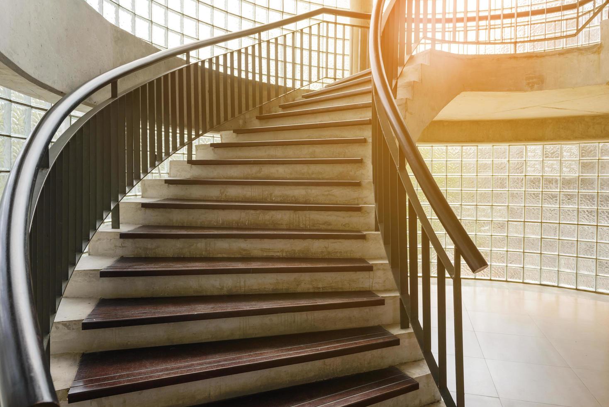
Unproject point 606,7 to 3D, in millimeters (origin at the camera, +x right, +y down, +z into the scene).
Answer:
(3689, -2392, 4547)

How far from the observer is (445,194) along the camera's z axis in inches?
278

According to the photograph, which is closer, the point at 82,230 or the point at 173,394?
the point at 173,394

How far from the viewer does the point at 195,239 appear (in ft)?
7.40

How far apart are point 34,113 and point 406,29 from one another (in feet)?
10.7

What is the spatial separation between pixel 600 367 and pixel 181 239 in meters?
3.44

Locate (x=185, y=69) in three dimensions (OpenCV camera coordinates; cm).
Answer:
(-100, -112, 313)

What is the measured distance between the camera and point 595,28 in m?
6.12

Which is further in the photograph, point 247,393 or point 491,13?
point 491,13

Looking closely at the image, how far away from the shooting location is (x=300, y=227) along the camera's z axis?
253cm

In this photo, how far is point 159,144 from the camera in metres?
2.76

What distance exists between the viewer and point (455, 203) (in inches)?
279

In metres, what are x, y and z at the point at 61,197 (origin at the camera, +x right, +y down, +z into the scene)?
(-1.10, -0.03, 1.68)

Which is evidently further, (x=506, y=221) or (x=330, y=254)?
(x=506, y=221)

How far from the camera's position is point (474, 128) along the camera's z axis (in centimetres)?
600

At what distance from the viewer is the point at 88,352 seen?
5.51 feet

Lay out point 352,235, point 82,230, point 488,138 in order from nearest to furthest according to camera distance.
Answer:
point 82,230
point 352,235
point 488,138

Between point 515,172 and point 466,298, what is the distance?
2805mm

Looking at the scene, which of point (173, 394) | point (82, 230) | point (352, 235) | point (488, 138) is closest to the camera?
point (173, 394)

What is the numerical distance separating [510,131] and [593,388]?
13.7ft

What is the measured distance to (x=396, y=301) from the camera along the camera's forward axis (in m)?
2.11

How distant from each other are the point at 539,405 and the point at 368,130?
7.49 feet

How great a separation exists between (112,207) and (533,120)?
19.7 ft
